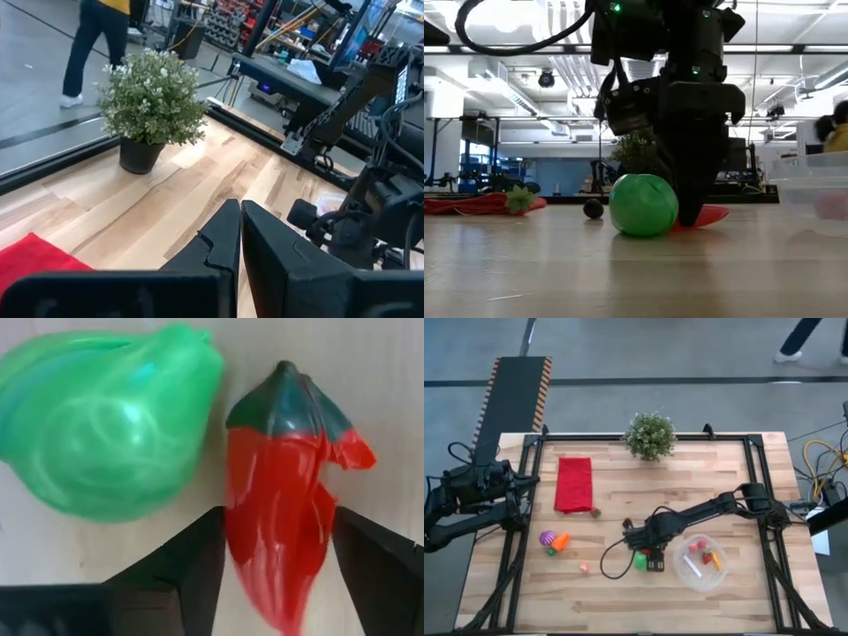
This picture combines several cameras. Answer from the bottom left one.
Measured left/right from the fingertips, the red pepper at 283,515 sits 0.3 cm to the left.
For the arm to point straight at the red pepper at 283,515, its up/down shift in the gripper's own frame is 1.1 cm up.
